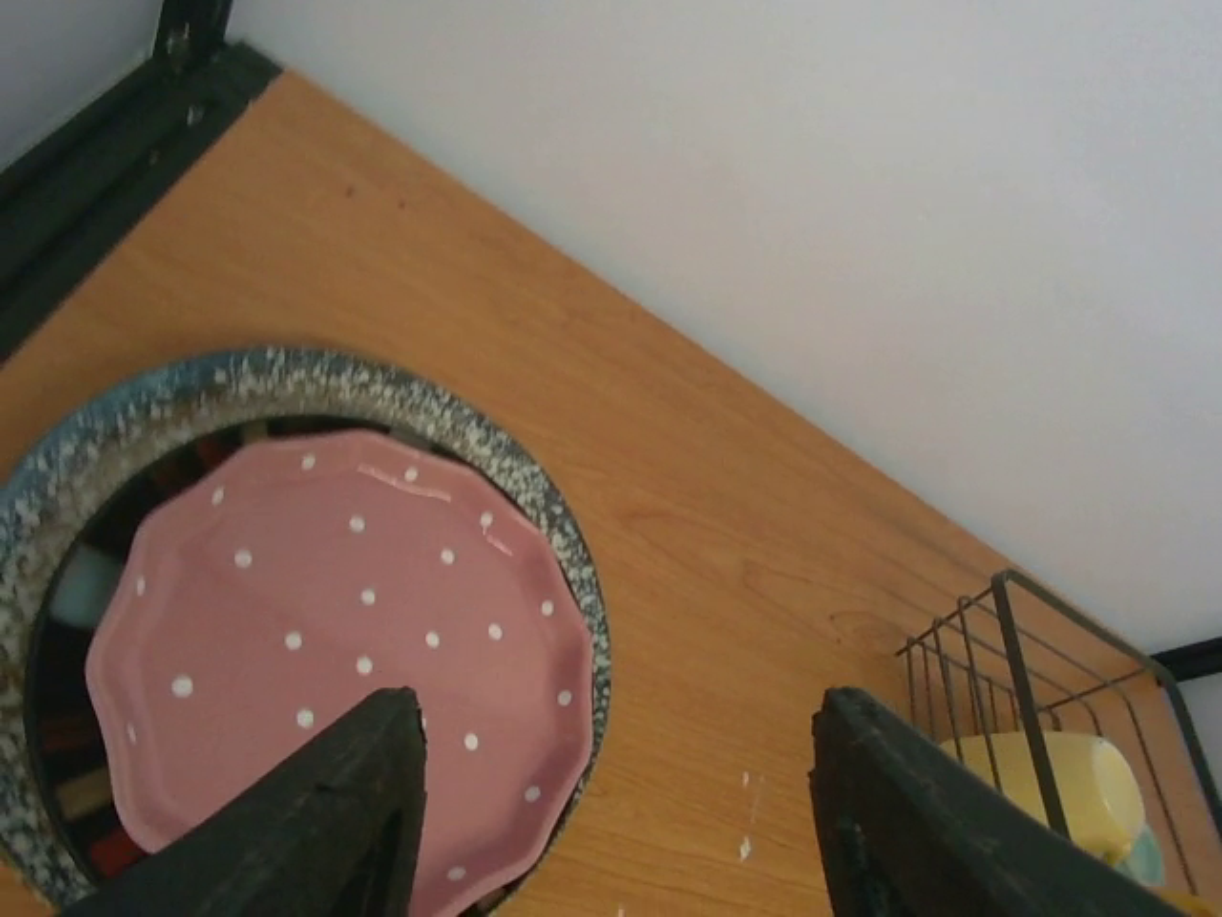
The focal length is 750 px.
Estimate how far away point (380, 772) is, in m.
0.078
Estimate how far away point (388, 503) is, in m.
0.340
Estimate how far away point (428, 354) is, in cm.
44.8
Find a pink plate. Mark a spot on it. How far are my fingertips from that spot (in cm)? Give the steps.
Where the fingertips would meet: pixel (615, 734), depth ≈ 9.5 cm
Pink plate: pixel (333, 568), depth ≈ 31.1 cm
Ahead = object depth - fingertip depth = 31.1 - 9.5 = 21.6 cm
Right of the fingertips ≈ -11.5 cm
Down from the fingertips ≈ 1.0 cm
Straight-line distance = sqrt(ahead^2 + right^2 + down^2) = sqrt(21.6^2 + (-11.5)^2 + 1.0^2) = 24.5 cm
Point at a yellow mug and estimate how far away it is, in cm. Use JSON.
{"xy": [1100, 793], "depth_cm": 44.0}
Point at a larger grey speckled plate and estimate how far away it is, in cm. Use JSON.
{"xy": [188, 400], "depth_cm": 33.1}
